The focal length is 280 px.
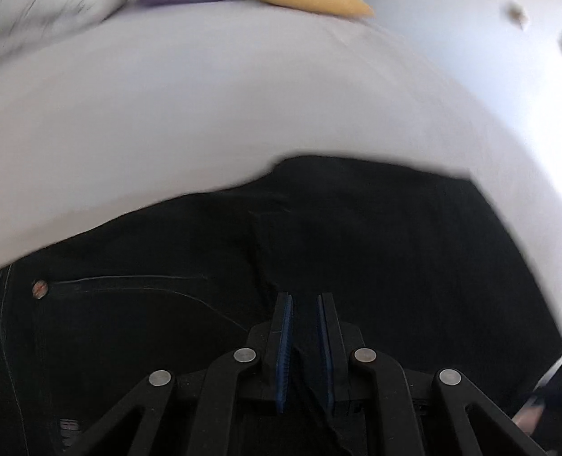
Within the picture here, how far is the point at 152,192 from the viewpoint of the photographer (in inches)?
8.80

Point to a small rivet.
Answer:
[39, 289]

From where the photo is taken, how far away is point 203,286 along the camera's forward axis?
17.2 centimetres

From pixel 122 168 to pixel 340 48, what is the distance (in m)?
0.533

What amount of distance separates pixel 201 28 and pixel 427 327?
0.720 m

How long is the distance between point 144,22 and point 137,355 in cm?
83.7

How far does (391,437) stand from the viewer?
0.141 ft

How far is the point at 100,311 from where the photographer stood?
0.148m

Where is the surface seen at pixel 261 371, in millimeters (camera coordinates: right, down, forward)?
(-6, 42, 73)

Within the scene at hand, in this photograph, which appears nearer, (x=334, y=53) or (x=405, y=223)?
(x=405, y=223)

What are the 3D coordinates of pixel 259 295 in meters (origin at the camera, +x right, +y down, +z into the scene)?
(-0.014, 0.042, 0.169)

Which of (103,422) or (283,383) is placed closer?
(103,422)

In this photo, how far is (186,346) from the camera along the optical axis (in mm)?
141

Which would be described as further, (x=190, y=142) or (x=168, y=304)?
(x=190, y=142)

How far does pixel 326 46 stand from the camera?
517 mm

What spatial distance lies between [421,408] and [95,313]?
18.4cm

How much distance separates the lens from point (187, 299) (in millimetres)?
162

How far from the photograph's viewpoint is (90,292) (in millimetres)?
155
